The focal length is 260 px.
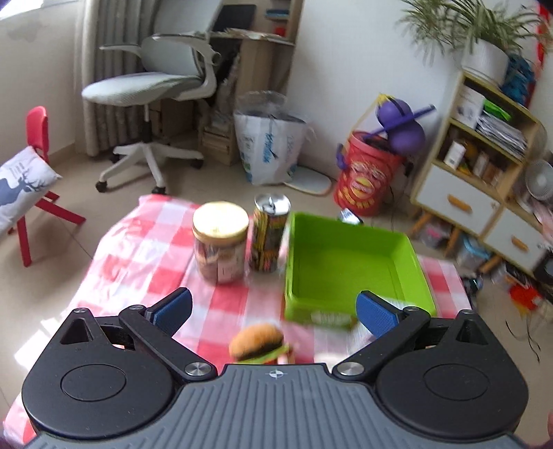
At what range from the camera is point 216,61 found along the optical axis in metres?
0.911

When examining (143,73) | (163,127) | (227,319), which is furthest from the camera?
(163,127)

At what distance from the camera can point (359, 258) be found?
20.09 inches

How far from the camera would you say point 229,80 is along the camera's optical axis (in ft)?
3.426

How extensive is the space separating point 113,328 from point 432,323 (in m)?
0.125

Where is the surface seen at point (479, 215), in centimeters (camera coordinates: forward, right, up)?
(84.3, 86.5, 7.8)

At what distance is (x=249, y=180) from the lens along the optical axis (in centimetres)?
127.2

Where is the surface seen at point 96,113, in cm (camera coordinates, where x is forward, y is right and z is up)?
(107.1, -99.9, 67.4)

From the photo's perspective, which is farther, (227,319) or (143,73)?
(143,73)

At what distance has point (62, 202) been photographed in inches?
36.05

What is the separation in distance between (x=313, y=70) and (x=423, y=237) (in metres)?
0.994

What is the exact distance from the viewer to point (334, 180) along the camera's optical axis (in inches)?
54.81

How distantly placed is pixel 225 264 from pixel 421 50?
46.49 inches

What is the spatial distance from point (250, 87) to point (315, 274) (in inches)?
43.31

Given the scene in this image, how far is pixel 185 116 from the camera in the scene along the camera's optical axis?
1.582 metres

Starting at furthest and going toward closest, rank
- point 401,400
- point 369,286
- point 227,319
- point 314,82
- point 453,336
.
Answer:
point 314,82
point 369,286
point 227,319
point 453,336
point 401,400

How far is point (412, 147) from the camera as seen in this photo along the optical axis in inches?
36.05

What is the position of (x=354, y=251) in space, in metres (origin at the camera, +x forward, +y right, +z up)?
(0.519, 0.162, -0.036)

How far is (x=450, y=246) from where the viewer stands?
1.020m

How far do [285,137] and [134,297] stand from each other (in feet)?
3.197

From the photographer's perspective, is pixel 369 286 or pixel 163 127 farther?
pixel 163 127

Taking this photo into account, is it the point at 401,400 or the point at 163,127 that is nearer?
the point at 401,400

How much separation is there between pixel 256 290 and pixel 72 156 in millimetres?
1609
